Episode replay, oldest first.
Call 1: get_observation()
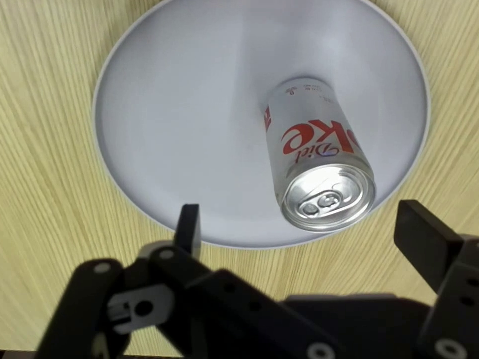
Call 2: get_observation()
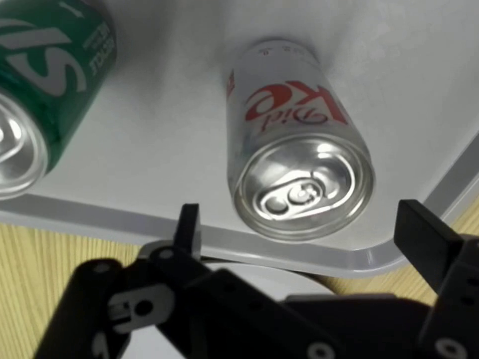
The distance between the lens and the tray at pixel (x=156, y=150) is 0.249 meters.
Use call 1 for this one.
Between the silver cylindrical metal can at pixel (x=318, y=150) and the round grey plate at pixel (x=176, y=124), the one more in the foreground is the silver cylindrical metal can.
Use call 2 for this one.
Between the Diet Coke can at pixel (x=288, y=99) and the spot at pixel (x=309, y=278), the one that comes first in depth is the Diet Coke can at pixel (x=288, y=99).
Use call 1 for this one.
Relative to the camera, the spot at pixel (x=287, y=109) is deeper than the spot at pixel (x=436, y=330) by 0.166 meters.
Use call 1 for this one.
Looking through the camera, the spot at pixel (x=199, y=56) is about 0.259 meters away.
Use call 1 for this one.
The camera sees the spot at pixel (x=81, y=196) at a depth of 0.362 meters.
